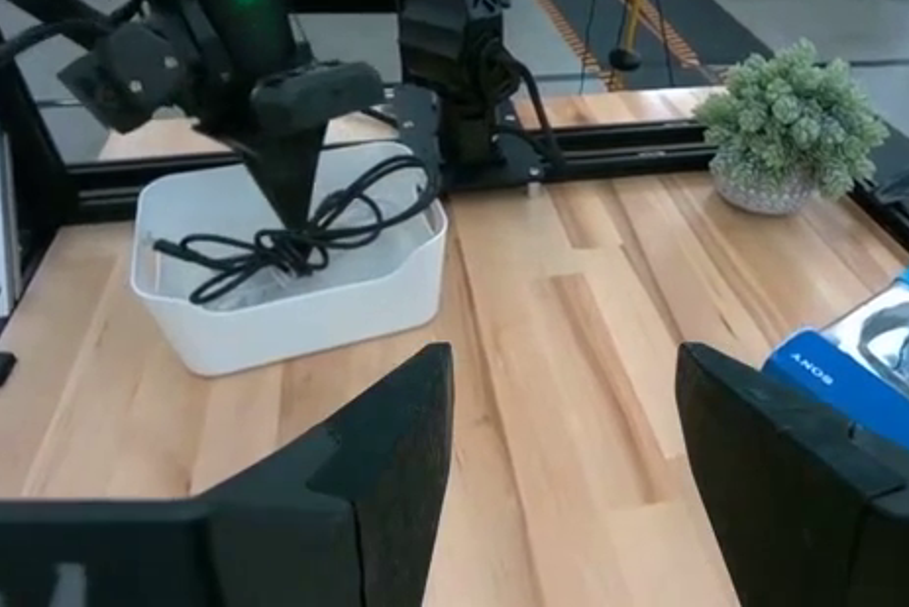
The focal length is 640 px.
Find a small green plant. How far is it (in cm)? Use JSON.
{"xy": [790, 122], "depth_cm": 50.4}
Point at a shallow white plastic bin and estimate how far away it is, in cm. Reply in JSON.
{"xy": [368, 299], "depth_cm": 42.1}
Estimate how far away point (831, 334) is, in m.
0.390
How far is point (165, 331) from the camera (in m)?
0.390
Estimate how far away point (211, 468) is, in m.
0.373
